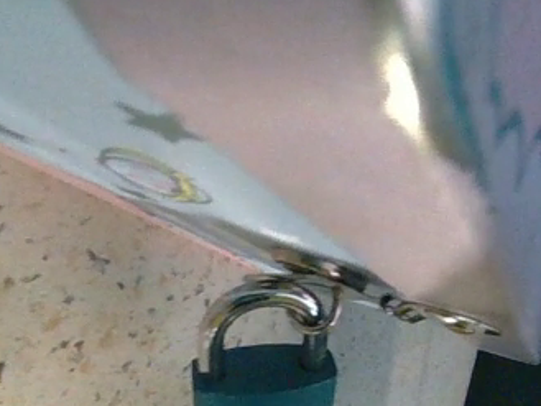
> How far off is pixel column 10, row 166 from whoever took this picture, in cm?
Its depth is about 9.8cm.
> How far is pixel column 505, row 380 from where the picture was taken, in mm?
652mm, roughly.
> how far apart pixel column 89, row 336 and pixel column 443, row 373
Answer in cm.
Roughly 38.8cm in a straight line.
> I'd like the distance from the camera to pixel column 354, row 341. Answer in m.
The camera is 0.263m from pixel column 354, row 341.
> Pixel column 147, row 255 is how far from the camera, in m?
The camera is 0.132m from pixel column 147, row 255.
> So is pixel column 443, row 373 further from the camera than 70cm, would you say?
No.
